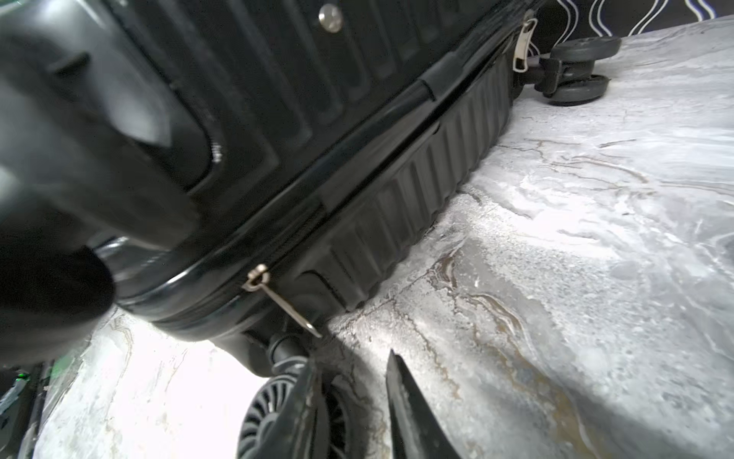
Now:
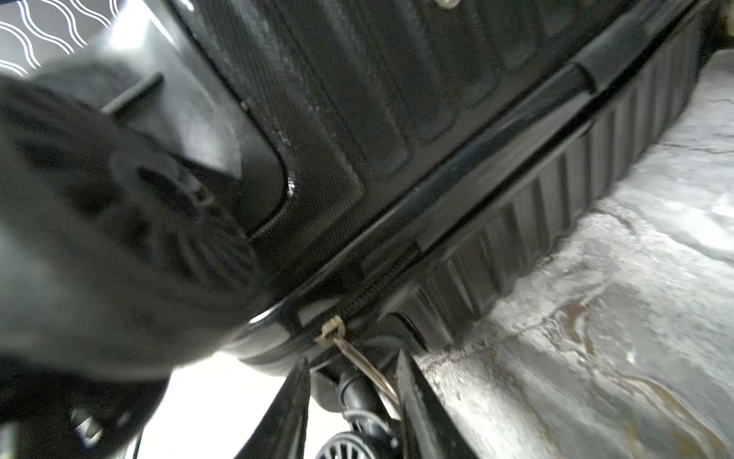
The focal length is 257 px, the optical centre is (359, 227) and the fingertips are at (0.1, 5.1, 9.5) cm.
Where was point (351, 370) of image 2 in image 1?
[279, 333]
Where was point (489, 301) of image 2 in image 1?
[390, 264]
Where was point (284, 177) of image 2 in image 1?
[209, 147]
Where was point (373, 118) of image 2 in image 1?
[281, 104]
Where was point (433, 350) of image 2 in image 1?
[350, 308]
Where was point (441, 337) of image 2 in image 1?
[356, 295]
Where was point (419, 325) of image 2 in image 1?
[336, 284]
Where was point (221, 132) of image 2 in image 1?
[150, 107]
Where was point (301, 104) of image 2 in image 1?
[223, 89]
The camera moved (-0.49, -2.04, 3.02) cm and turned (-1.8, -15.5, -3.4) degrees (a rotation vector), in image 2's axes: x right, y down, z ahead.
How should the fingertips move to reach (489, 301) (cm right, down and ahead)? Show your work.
In image 1: (390, 264)
Lens distortion: small
Without the rotation = (390, 264) rotated by (1.8, 15.5, 3.4) degrees = (462, 262)
Shift in y = 262 - 301 = -39 px
Pixels from centre = 262 - 227 = 35 px
Depth = (focal length * move down - pixels from centre * move ahead) / shift = (257 * (-2.04) - 35 * 3.02) / (-39) = (-524.28 - 105.7) / (-39) = -629.98 / (-39) = 16.2 cm
Right of the camera ≈ 8.2 cm
Down from the camera ≈ 4.4 cm
From the fingertips = (right, down, depth) - fingertips = (8.2, 4.4, 16.2) - (0.1, 5.1, 9.5) = (8.1, -0.7, 6.7) cm
Between the fingers? no
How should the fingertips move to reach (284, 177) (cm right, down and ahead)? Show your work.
In image 1: (209, 147)
Lens distortion: small, but non-square pixels can throw off triangulation
Depth by eye ≈ 8.2 cm
Right of the camera = (x - centre x) * depth / focal length = (284 - 359) * 8.2 / 257 = -2.4 cm
Down from the camera = (y - centre y) * depth / focal length = (177 - 227) * 8.2 / 257 = -1.6 cm
From the fingertips = (right, down, depth) - fingertips = (-2.4, -1.6, 8.2) - (0.1, 5.1, 9.5) = (-2.5, -6.7, -1.3) cm
Between the fingers? no
